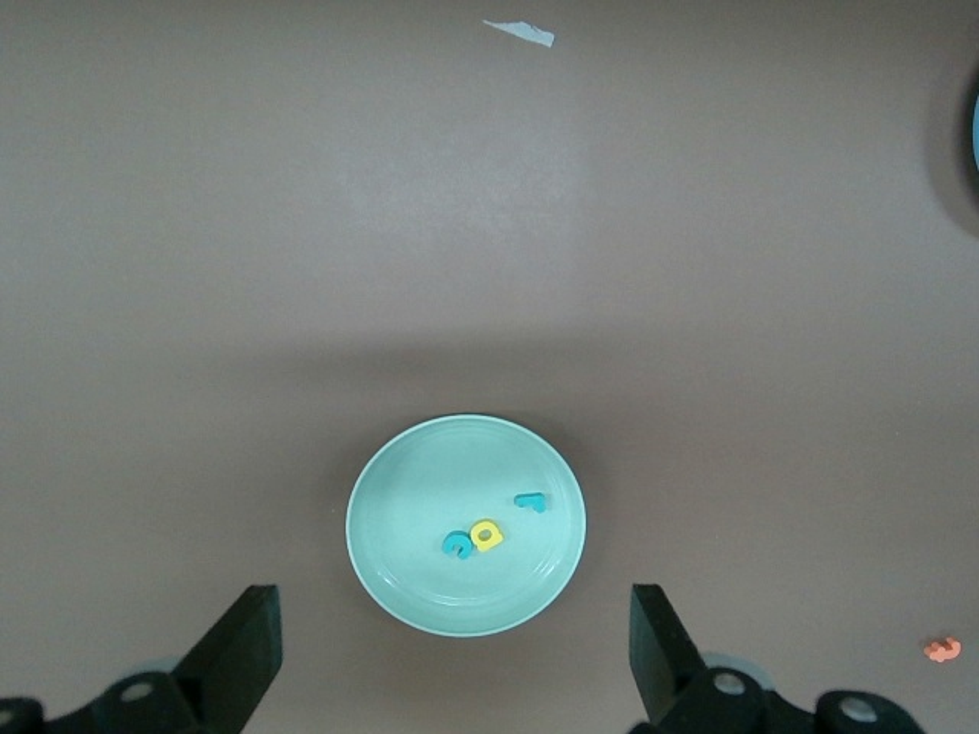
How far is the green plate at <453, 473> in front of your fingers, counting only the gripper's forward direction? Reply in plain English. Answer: Projected onto the approach axis, the distance from the fingertips to the green plate at <453, 473> comes to 13.2 inches.
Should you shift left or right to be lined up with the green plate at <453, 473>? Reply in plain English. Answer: In the photo, the green plate at <453, 473> is found to the left of the gripper.
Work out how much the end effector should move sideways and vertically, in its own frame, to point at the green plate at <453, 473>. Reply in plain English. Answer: Aligning the claw with the green plate at <453, 473> in the end effector's frame takes 1.0 inches to the left and 2.0 inches down.
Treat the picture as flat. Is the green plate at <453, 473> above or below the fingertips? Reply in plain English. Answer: The green plate at <453, 473> appears above the fingertips in the picture.
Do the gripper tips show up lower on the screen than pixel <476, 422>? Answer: Yes.
